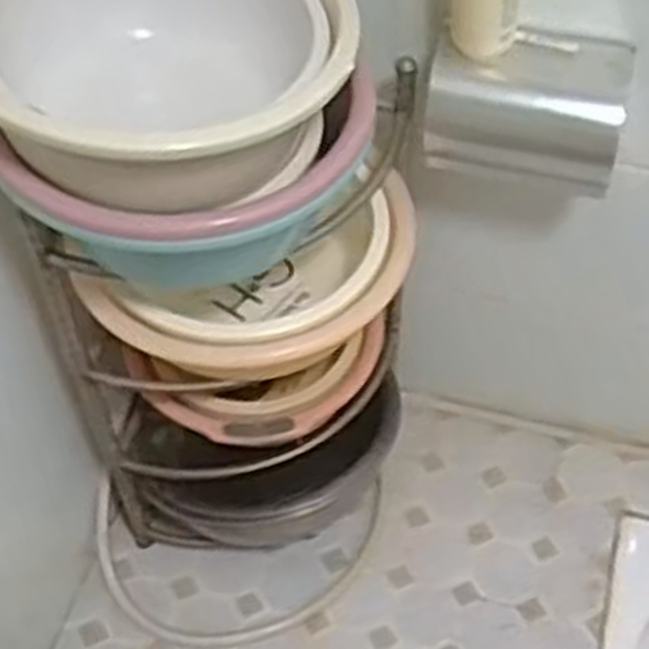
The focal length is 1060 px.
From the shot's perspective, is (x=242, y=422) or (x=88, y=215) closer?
(x=88, y=215)

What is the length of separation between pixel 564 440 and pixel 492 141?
0.662 metres

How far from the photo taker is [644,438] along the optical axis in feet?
5.162

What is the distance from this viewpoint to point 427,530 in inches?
60.49

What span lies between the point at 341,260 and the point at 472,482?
48.2 cm

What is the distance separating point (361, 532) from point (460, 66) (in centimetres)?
73.8

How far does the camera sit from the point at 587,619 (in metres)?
1.438

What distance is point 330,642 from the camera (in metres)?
1.443

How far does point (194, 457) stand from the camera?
1.478 m

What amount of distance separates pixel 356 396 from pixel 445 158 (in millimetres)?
374

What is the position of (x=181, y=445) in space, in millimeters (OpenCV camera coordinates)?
(-199, 170, 1495)

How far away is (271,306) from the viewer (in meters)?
1.241

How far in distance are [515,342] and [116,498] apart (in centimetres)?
61.3

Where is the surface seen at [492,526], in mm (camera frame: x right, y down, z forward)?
(247, 298, 1529)

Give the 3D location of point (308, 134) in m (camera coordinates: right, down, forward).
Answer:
(-0.014, -0.178, 1.003)

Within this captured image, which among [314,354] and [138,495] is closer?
[314,354]

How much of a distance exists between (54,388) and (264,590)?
444 millimetres

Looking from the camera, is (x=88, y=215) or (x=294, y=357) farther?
(x=294, y=357)

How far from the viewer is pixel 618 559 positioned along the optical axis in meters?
1.474

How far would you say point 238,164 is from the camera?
3.185 feet

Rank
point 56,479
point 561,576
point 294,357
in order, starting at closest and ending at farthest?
point 294,357, point 56,479, point 561,576

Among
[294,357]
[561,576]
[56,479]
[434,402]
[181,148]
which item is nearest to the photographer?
[181,148]

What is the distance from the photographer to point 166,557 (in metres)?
1.527
